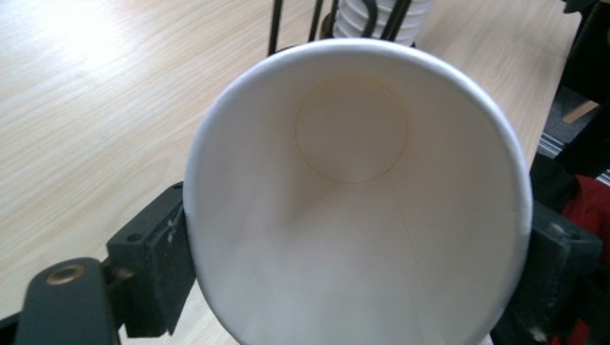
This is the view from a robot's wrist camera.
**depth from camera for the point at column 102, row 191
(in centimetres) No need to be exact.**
22 centimetres

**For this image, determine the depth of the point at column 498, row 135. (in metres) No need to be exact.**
0.07 metres

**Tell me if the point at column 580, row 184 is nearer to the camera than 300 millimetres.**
No

